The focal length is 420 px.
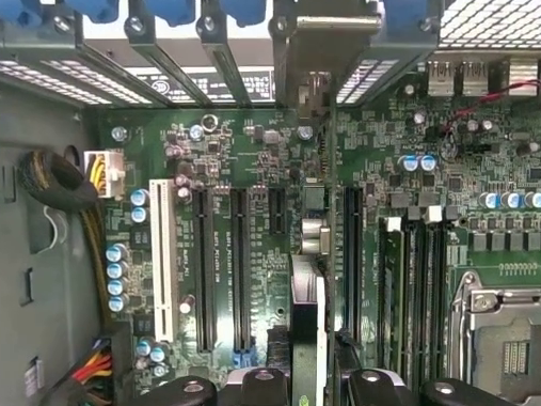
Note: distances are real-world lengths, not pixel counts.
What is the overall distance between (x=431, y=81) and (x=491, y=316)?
13.3 centimetres

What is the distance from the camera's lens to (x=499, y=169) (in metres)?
0.226

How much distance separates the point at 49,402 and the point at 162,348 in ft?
0.208

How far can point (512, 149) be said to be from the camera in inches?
8.87

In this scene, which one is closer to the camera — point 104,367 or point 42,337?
point 42,337

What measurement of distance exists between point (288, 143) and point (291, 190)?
0.026 metres

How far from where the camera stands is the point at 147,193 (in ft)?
0.753

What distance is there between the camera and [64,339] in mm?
203

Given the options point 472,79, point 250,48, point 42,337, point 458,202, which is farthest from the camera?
point 458,202

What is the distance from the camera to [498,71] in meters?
0.205

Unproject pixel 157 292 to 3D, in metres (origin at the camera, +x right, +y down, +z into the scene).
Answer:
(-0.059, 0.047, 0.223)

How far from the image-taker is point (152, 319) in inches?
9.13

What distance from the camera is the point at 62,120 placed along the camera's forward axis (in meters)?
0.206

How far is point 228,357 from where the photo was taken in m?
0.236

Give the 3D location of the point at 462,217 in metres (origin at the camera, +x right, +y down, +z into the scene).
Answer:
(0.107, 0.008, 0.229)

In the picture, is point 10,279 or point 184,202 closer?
point 10,279

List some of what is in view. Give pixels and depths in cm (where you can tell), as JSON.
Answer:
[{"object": "green motherboard", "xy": [462, 165], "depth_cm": 22.7}, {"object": "empty CPU socket", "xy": [515, 352], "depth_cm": 23.1}, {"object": "gpu", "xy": [309, 315]}]

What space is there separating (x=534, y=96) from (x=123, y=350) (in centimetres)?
24.5
